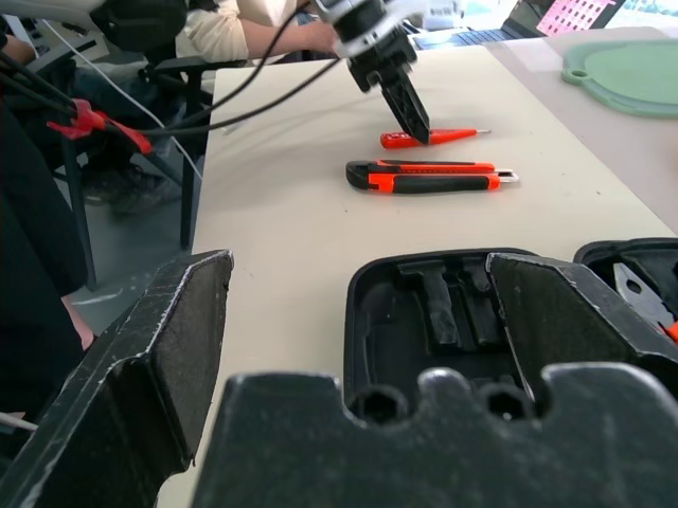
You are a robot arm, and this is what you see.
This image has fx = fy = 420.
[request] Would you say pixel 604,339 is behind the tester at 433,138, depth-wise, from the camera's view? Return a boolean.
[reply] False
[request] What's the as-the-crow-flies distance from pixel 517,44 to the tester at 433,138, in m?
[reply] I get 0.313 m.
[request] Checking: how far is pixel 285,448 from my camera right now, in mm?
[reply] Close to 43 mm.
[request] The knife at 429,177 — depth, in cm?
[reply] 37.3 cm, roughly.
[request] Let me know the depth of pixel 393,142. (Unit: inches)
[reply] About 16.7 in.
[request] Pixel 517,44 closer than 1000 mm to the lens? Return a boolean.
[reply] True
